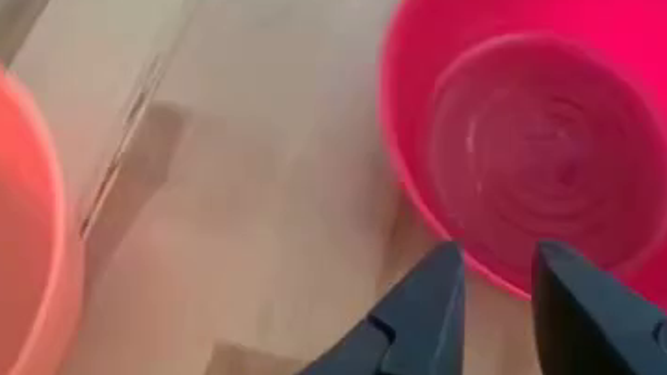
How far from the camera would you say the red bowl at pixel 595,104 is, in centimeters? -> Estimated at 19.7 centimeters.
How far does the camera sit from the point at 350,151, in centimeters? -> The depth is 19.4 centimeters.
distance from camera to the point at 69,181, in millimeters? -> About 193 millimeters from the camera.
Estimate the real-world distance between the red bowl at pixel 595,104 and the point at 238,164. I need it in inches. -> Best guess: 4.6 inches.
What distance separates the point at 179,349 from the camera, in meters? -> It's roughly 0.176 meters from the lens.
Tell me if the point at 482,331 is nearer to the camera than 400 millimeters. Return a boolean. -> True
